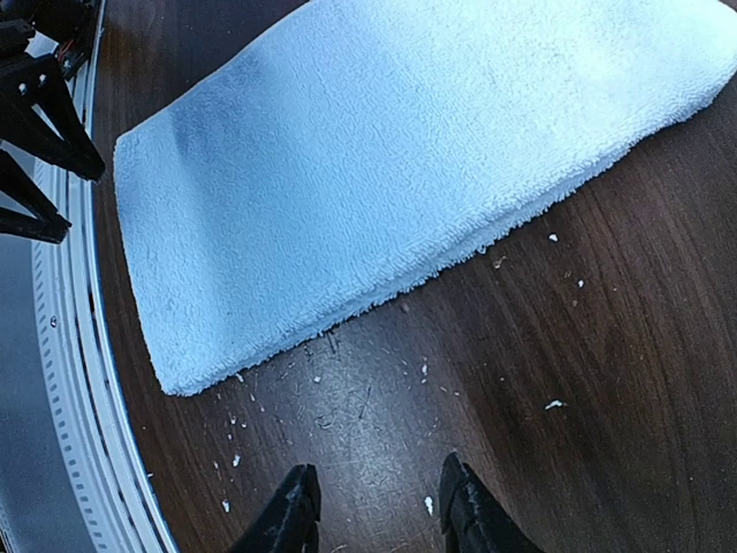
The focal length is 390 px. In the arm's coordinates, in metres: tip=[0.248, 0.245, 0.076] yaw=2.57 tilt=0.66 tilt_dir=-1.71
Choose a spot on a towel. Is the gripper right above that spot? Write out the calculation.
Towel: pixel (392, 161)
Spot straight below the gripper: (429, 430)
Error right in the image ~ -0.009 m
Error up in the image ~ 0.112 m
Image right, in the arm's axes = (cos(yaw), sin(yaw)) = (cos(2.57), sin(2.57)) = (-0.841, 0.541)
Image up, in the arm's axes = (-sin(yaw), cos(yaw)) = (-0.541, -0.841)
Move = error right * image right + error up * image up = -0.009 * (-0.841, 0.541) + 0.112 * (-0.541, -0.841) = (-0.053, -0.099) m
Goal = tip + move = (0.248, 0.245) + (-0.053, -0.099) = (0.195, 0.146) m
Length of the move = sqrt((-0.053)**2 + (-0.099)**2) = 0.112 m
Lined up (within 0.02 m)? 0.112 >= 0.02, so no
